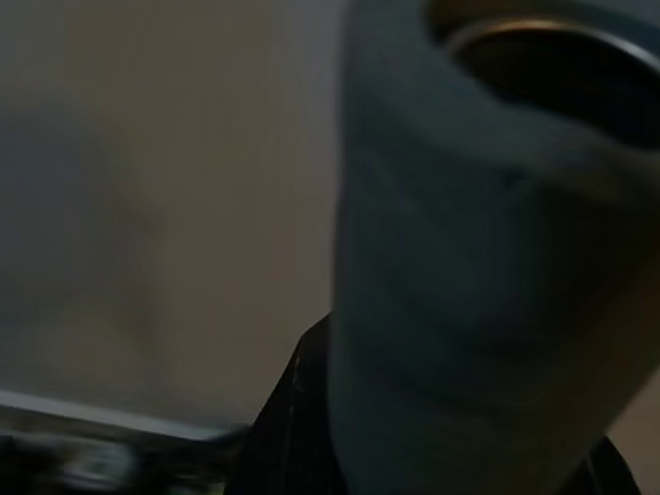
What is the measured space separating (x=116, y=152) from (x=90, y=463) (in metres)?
0.493

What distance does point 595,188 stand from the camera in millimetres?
58

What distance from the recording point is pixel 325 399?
0.240 ft

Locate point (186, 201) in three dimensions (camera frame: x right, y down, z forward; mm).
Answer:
(-79, -25, 363)

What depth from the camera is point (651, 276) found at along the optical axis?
5.7cm

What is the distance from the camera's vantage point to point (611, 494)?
6.6 cm

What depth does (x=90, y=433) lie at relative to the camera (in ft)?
2.393

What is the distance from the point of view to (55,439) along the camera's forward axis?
72.5 cm

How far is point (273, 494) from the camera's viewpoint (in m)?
0.064

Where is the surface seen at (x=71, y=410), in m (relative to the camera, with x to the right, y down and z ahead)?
(-0.278, 0.176, 0.712)

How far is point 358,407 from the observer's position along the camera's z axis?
0.195 feet

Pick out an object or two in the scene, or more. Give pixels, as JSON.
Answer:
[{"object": "broom handle", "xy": [532, 306]}]
